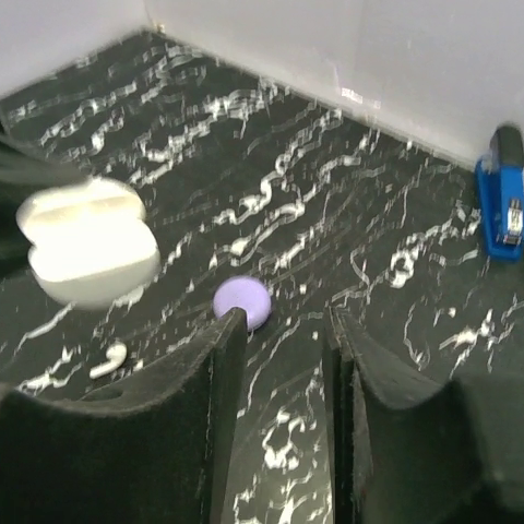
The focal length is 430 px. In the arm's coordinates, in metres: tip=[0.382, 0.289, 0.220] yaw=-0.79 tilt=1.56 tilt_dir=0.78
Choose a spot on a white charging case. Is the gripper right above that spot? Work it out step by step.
White charging case: at (94, 251)
Going straight down, the gripper lands at: (292, 464)
Gap right in the image ≈ -0.079 m
Gap up in the image ≈ 0.036 m
Image right, in the arm's axes = (cos(yaw), sin(yaw)) = (cos(-0.79), sin(-0.79)) = (0.704, -0.710)
Image up, in the arm's axes = (-sin(yaw), cos(yaw)) = (0.710, 0.704)
Move = gap right × image right + gap up × image up = -0.079 × (0.704, -0.710) + 0.036 × (0.710, 0.704) = (-0.030, 0.081) m
Target = tip + move = (0.382, 0.289) + (-0.030, 0.081) = (0.352, 0.370) m
Distance to move = √((-0.030)² + 0.081²) = 0.086 m
Lined up (within 0.02 m)? 0.086 ≥ 0.02, so no
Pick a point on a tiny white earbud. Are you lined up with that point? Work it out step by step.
Tiny white earbud: at (116, 354)
Going straight down, the gripper lands at: (292, 464)
Gap right in the image ≈ -0.144 m
Gap up in the image ≈ 0.083 m
Image right, in the arm's axes = (cos(yaw), sin(yaw)) = (cos(-0.79), sin(-0.79)) = (0.704, -0.710)
Image up, in the arm's axes = (-sin(yaw), cos(yaw)) = (0.710, 0.704)
Move = gap right × image right + gap up × image up = -0.144 × (0.704, -0.710) + 0.083 × (0.710, 0.704) = (-0.042, 0.161) m
Target = tip + move = (0.382, 0.289) + (-0.042, 0.161) = (0.340, 0.450) m
Distance to move = √((-0.042)² + 0.161²) = 0.166 m
Lined up (within 0.02 m)? 0.166 ≥ 0.02, so no
